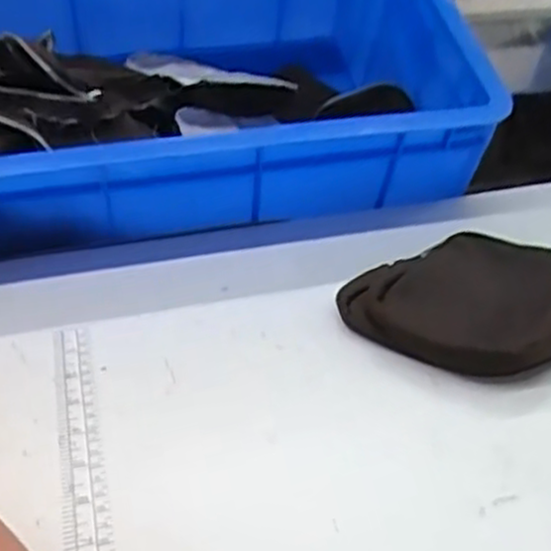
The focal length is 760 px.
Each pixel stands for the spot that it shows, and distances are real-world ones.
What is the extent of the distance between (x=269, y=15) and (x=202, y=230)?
0.411 meters

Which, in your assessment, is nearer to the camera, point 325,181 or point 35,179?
point 35,179

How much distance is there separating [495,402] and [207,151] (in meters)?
0.263

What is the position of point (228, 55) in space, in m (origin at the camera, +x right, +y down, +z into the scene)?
(-0.056, -0.260, 0.912)

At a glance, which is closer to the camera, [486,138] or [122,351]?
[122,351]

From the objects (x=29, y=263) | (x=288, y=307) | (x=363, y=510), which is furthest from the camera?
(x=29, y=263)

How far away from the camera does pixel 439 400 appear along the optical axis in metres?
0.416

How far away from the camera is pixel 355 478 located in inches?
14.32

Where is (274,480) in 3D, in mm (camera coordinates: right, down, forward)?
(-1, 100, 368)

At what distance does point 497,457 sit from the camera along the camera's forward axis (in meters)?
0.374

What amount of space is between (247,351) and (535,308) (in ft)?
0.566

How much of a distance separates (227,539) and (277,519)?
0.081 ft

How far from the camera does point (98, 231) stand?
57.4cm

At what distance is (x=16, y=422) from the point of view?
0.408 meters

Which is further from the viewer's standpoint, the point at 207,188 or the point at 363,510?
the point at 207,188

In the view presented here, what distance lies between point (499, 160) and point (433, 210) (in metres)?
0.405

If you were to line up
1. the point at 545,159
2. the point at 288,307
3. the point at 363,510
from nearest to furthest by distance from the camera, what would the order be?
the point at 363,510
the point at 288,307
the point at 545,159

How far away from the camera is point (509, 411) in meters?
0.406

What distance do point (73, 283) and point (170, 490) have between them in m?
0.213

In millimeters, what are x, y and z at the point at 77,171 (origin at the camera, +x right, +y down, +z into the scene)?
(-135, -71, 526)

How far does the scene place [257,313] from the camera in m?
0.497

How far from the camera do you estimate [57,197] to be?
54.2cm

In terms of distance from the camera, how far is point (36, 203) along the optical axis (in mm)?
540
